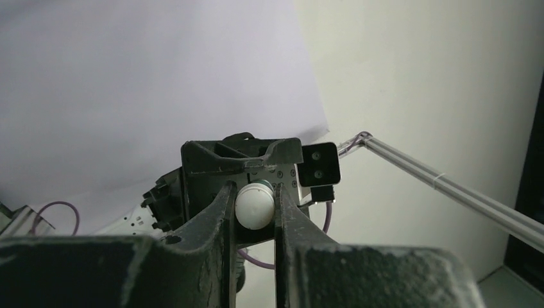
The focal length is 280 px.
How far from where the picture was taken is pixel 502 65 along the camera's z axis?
120.9cm

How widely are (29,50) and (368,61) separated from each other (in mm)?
949

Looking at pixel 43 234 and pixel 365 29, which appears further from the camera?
pixel 365 29

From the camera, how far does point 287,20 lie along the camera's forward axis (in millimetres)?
767

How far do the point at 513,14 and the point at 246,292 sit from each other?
168.0cm

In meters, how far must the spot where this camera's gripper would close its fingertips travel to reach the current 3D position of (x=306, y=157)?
0.131

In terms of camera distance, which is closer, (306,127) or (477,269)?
(306,127)

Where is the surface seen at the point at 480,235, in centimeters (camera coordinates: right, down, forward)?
(138.0, 52.4, 180.7)

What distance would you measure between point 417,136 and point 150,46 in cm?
109.4

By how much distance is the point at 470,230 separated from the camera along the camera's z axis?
68.33 inches

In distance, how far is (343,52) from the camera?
0.917 m

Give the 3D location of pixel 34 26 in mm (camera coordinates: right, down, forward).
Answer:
(-497, -271, 576)

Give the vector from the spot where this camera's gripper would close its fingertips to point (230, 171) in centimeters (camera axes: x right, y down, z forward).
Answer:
(-1.6, -0.9, 0.4)

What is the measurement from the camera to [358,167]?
3.933ft

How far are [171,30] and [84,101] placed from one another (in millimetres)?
270

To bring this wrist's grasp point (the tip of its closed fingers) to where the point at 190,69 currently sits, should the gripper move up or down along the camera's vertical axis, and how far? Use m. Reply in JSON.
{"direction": "up", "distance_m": 0.243}

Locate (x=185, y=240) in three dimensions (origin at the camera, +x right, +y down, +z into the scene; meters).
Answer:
(-0.023, 0.023, 0.074)

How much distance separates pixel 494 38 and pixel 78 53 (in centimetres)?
147.0

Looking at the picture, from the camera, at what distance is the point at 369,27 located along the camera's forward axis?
91.8cm

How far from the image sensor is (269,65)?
2.615 ft

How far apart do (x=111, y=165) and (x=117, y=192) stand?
84 mm

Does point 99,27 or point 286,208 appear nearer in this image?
point 286,208

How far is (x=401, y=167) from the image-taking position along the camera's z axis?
0.731 meters

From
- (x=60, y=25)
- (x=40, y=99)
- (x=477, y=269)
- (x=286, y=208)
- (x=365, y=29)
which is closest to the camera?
(x=286, y=208)

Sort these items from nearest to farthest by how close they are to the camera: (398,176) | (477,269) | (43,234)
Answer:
(43,234) < (398,176) < (477,269)

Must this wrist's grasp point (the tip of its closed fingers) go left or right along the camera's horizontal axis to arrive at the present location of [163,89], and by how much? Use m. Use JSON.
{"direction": "left", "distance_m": 0.274}

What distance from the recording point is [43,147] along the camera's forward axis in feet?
2.187
